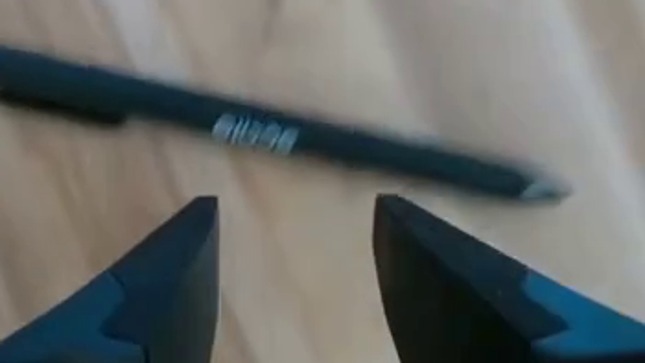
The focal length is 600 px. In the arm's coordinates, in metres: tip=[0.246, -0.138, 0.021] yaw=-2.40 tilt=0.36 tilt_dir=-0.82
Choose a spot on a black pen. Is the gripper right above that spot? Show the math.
Black pen: pixel (246, 129)
Where the gripper would land: (291, 193)
Error right in the picture ≈ -0.011 m
Error up in the picture ≈ 0.014 m
Picture right, in the arm's axes = (cos(yaw), sin(yaw)) = (cos(-2.40), sin(-2.40)) = (-0.737, -0.675)
Picture up, in the arm's axes = (-sin(yaw), cos(yaw)) = (0.675, -0.737)
Move = error right × picture right + error up × picture up = -0.011 × (-0.737, -0.675) + 0.014 × (0.675, -0.737) = (0.018, -0.003) m
New position = tip + move = (0.246, -0.138) + (0.018, -0.003) = (0.264, -0.141) m
Length of the move = √(0.018² + (-0.003)²) = 0.018 m
Lined up (within 0.02 m)? 0.018 < 0.02, so yes
